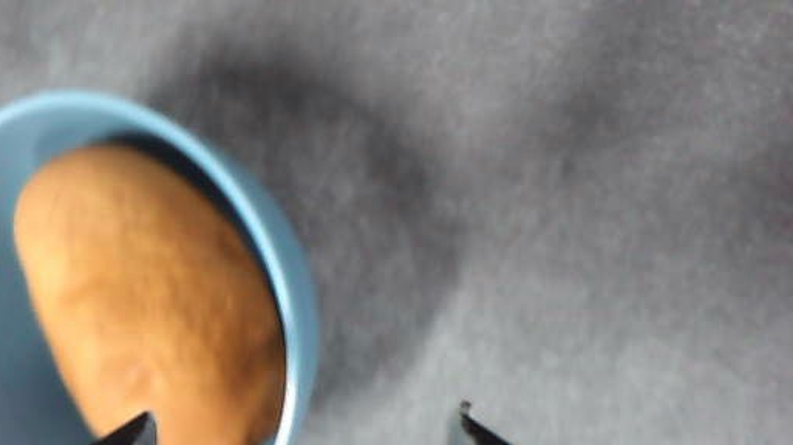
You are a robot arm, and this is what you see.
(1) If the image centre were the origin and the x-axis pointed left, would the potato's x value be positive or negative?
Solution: positive
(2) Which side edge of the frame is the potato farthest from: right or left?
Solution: right
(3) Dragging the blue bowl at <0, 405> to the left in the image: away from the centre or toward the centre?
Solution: away from the centre
